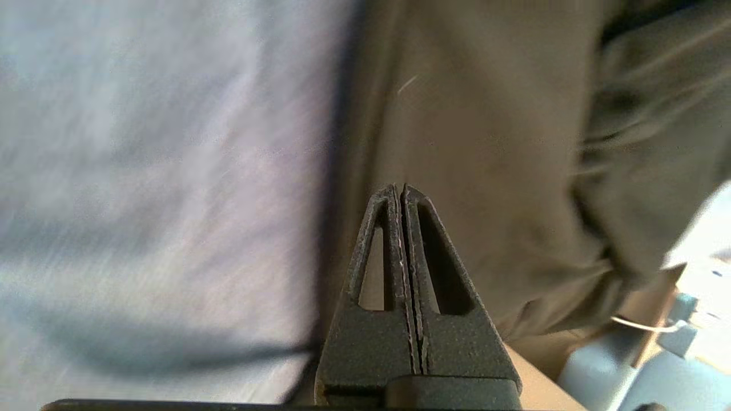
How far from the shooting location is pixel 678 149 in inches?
10.86

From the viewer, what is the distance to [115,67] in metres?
0.121

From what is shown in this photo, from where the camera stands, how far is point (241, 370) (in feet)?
0.596

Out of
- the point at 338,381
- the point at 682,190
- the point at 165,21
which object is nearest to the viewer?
the point at 338,381

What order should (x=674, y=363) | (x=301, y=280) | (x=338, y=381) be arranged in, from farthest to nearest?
(x=674, y=363)
(x=301, y=280)
(x=338, y=381)

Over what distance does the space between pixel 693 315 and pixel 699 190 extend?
1.262 metres

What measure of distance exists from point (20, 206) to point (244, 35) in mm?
100

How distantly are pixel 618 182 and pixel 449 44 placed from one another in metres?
0.190

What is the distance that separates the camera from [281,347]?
204 millimetres

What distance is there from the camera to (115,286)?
0.473ft

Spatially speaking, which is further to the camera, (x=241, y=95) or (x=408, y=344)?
(x=241, y=95)

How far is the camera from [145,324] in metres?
0.161

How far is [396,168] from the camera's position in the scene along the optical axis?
188mm

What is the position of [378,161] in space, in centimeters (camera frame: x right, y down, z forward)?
(0.6, -2.4, 18.3)

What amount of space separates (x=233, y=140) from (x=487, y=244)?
17.1 cm

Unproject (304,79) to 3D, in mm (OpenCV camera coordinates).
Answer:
(-26, -55, 156)

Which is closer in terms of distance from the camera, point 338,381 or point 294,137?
point 338,381

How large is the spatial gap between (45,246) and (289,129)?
0.100m

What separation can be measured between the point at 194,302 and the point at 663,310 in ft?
4.946

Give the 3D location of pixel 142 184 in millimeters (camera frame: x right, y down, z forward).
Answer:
(-83, -10, 137)

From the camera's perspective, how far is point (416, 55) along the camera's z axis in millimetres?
168

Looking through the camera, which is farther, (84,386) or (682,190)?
(682,190)

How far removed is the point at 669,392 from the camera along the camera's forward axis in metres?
1.275
